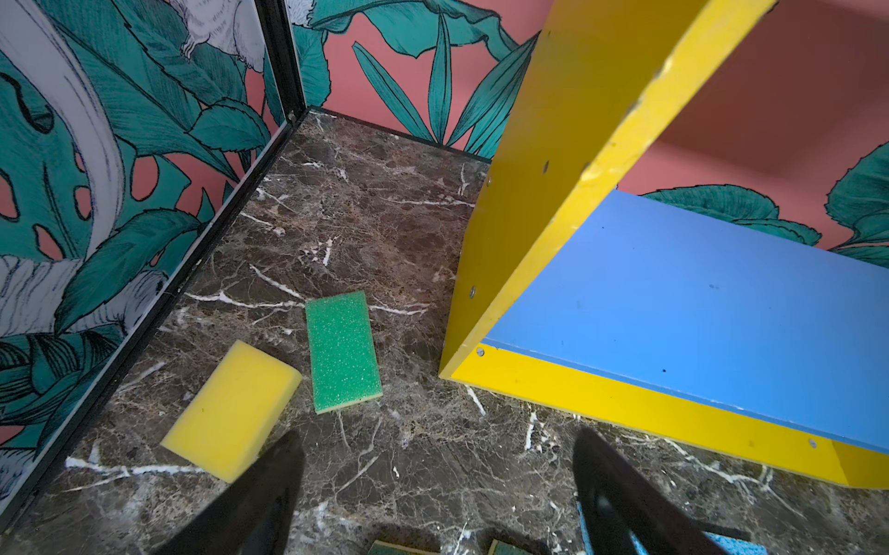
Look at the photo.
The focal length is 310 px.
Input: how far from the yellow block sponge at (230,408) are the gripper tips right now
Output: Roughly 0.283 meters.
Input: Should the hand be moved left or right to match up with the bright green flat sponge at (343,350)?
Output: Pretty sure it's left.
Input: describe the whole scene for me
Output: A dark brown marbled surface with white veins holds a yellow sponge block and a flat green sponge, next to a yellow and blue shelf-like unit. Behind it are walls with a leafy teal and pink print, with a black strip along the base on the left. Two dark blurry gripper fingers reach in from the bottom, and a few more items are partly visible at the lower edge.
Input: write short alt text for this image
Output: Yellow and green sponges on dark marbled stone beside a yellow and blue shelf unit.
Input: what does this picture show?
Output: A gripper's view of a yellow sponge block and a green sponge on a brown marbled surface, beside a yellow and blue shelf-like unit and walls with a tropical leaf print.
